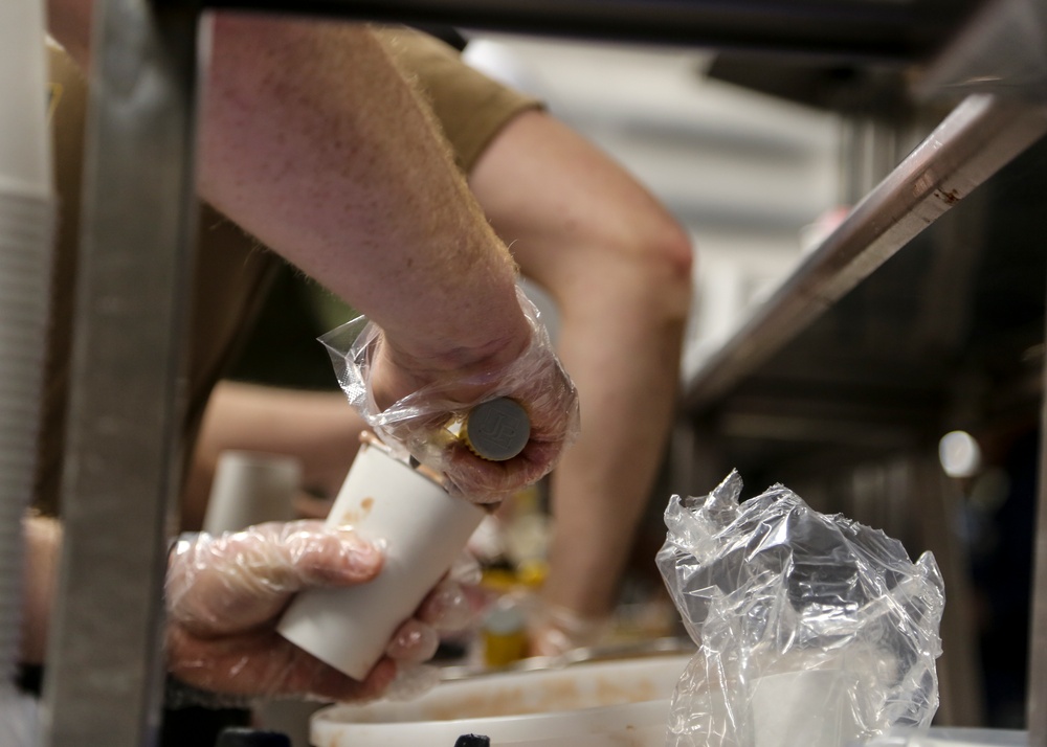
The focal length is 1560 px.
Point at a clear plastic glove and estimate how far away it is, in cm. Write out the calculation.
Pixel: (254, 601)
Edge pixels: (166, 598), (466, 621)
Size in pixels = √((466 - 166)² + (621 - 598)²) = 301 px
True size ≈ 15.0 cm
Distance = focal length × true size / size in pixels = 1560 × 15.0 / 301 = 77.7 cm
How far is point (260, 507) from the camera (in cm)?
112.7
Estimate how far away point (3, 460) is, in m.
0.557
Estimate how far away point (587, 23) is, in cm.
54.0
